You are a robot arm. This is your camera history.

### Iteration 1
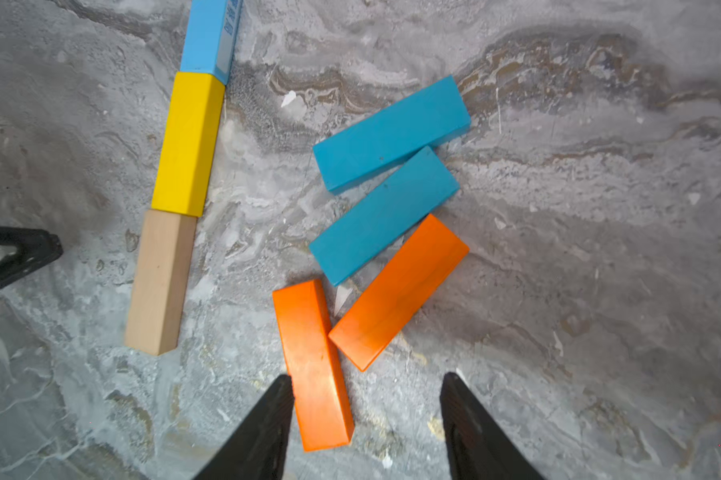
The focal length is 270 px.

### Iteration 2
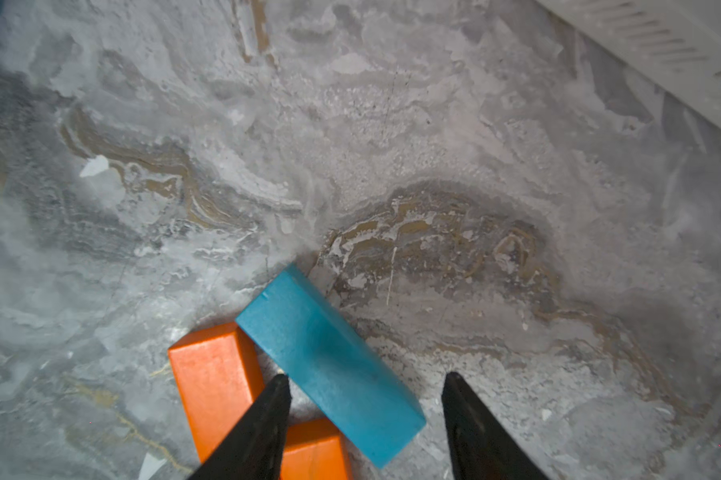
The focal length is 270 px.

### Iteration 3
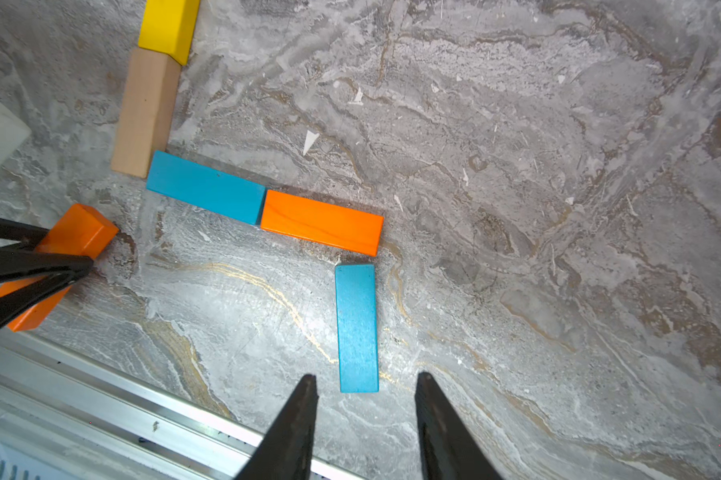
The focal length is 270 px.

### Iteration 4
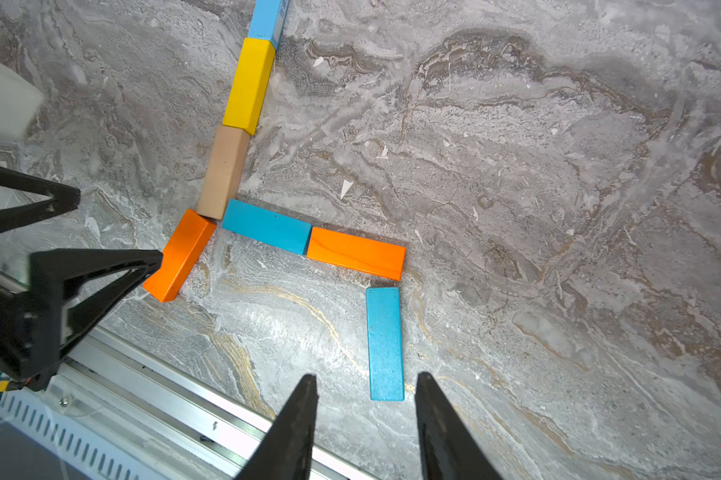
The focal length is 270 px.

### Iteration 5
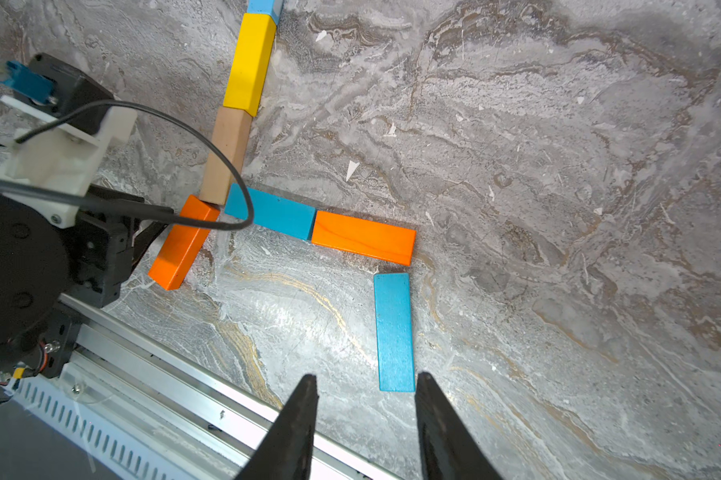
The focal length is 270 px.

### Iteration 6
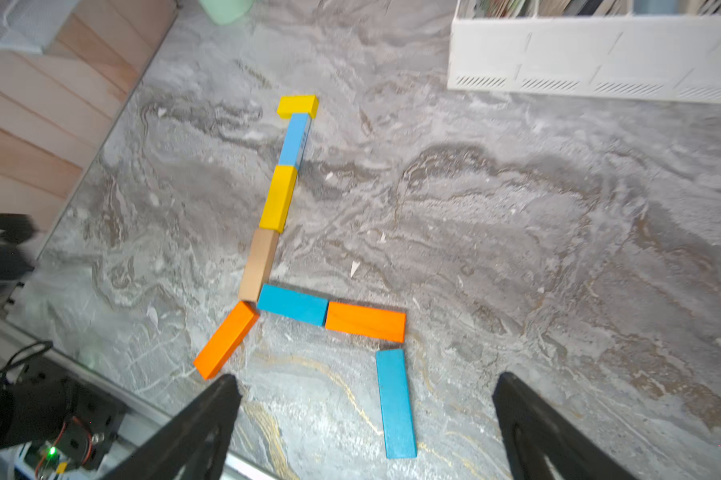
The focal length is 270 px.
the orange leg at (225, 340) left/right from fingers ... 18.0 centimeters to the left
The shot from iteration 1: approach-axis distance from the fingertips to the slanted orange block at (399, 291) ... 6.2 centimeters
